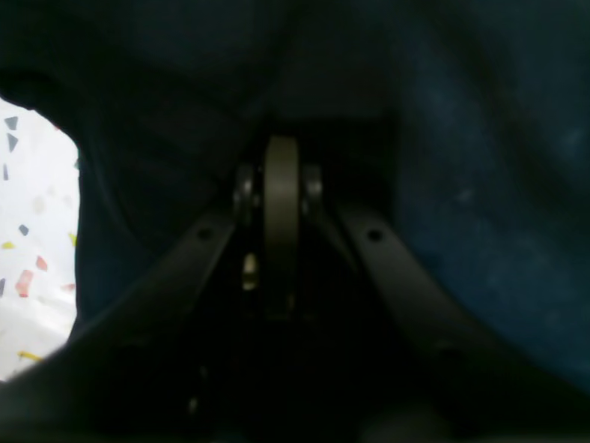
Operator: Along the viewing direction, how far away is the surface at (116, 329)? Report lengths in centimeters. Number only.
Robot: 6.1
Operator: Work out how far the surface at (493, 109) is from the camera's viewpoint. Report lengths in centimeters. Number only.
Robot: 12.4
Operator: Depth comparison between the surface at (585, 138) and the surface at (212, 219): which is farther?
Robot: surface at (585, 138)
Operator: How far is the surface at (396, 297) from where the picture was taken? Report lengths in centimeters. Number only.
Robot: 6.8
